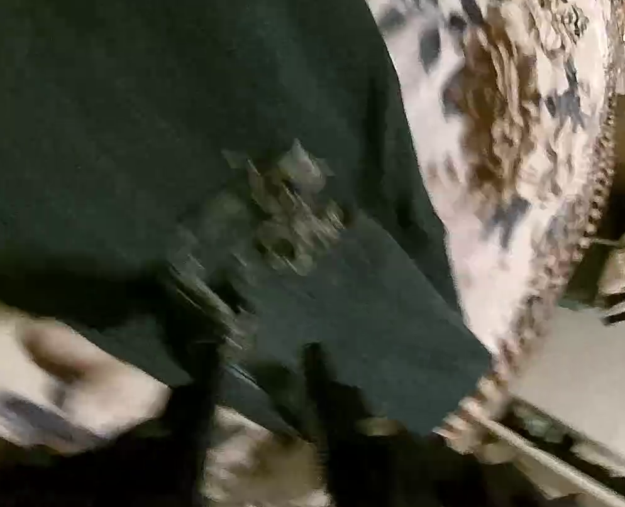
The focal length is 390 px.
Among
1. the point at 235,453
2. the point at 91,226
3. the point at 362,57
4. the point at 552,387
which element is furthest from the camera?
the point at 552,387

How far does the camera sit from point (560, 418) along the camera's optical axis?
74.47 inches

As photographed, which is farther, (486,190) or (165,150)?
(486,190)

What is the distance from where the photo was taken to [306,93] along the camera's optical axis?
13.8cm

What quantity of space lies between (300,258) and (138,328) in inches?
2.91

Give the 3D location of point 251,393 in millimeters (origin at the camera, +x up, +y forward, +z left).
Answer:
(-72, 186, 30)

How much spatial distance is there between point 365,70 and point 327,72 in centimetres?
2.0

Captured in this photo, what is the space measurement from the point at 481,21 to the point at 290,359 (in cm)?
23.6

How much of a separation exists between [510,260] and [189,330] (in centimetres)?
27.7

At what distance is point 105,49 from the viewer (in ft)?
0.306

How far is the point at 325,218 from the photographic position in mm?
164

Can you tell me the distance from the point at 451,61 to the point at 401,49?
0.045 metres

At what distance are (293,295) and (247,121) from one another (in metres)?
0.080

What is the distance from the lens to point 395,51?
16.1cm

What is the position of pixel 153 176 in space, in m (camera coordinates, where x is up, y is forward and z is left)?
(0.026, 0.121, 0.054)

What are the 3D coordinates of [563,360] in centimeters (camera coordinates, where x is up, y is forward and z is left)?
(-71.6, 214.1, -174.1)

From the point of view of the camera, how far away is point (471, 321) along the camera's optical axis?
0.975 ft

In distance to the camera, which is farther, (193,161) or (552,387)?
(552,387)

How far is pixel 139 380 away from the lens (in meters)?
0.156

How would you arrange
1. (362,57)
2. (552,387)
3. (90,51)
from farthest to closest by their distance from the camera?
(552,387), (362,57), (90,51)

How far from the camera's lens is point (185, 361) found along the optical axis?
0.154m

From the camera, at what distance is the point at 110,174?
4.39 inches

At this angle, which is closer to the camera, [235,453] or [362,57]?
[362,57]
